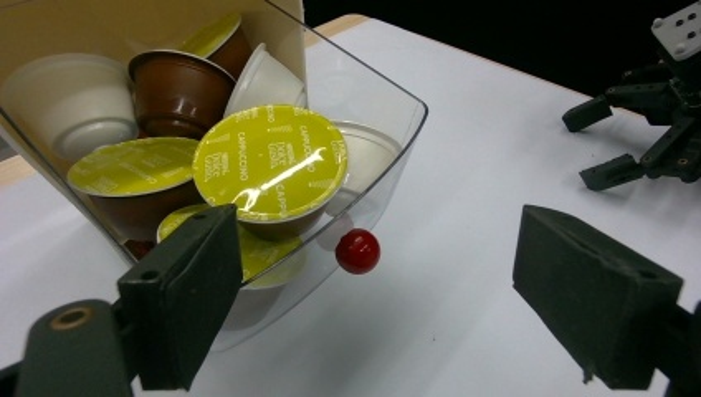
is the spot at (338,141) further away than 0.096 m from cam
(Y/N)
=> Y
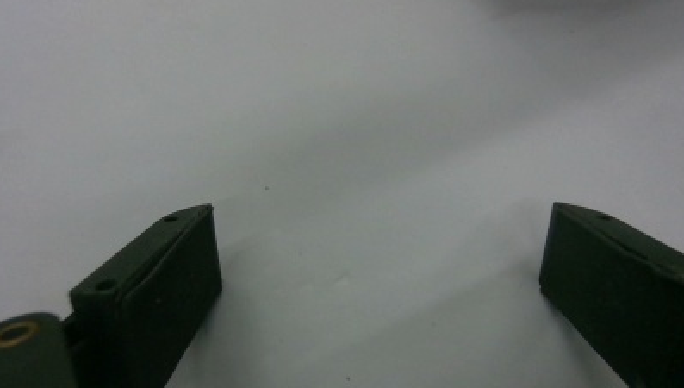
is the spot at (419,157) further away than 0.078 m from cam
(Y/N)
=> Y
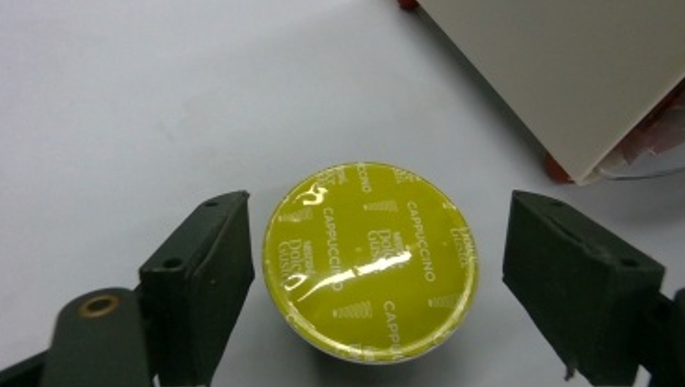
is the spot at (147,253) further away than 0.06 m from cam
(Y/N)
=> Y
